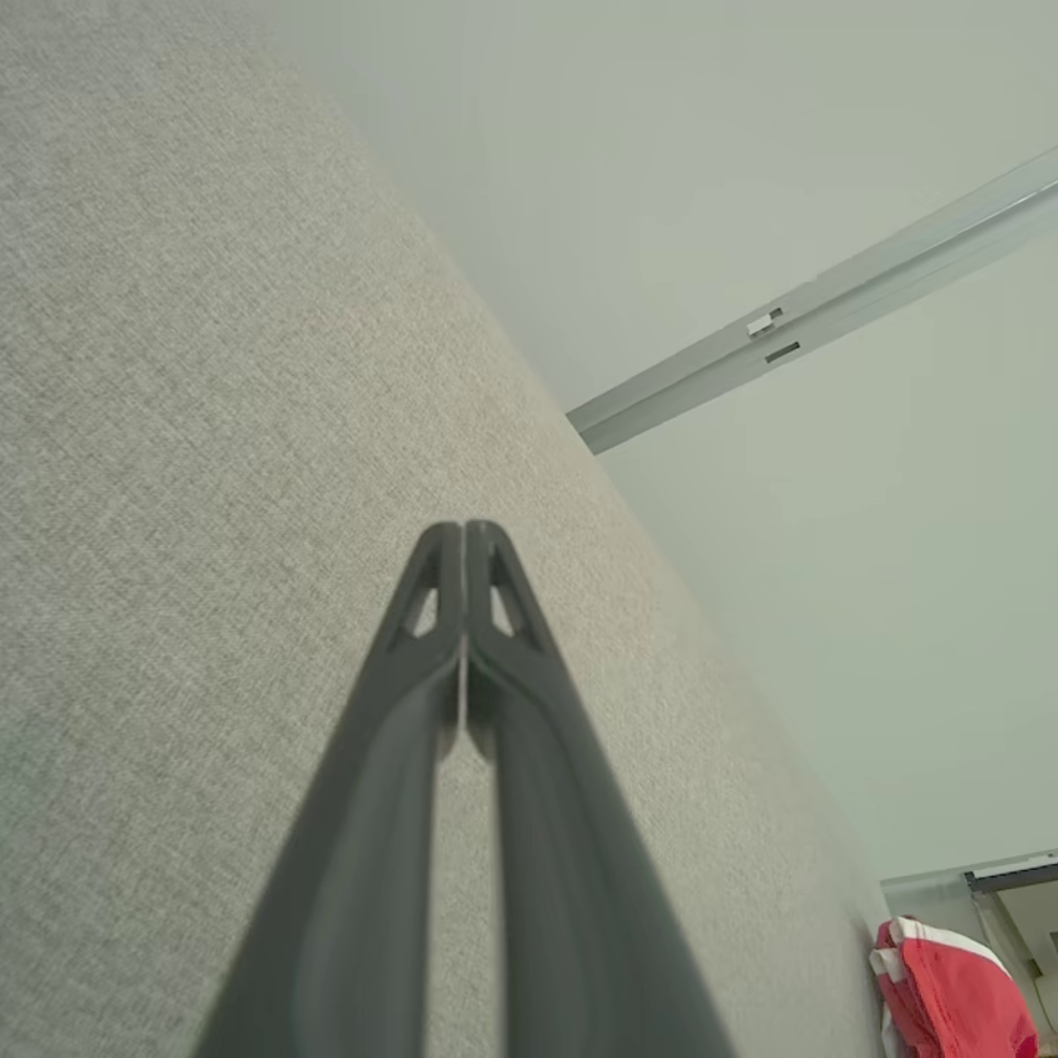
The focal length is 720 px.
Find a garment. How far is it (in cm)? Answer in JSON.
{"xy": [948, 999], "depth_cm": 43.5}
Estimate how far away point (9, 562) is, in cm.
14.8
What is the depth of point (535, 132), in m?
0.67
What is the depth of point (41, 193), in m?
0.19
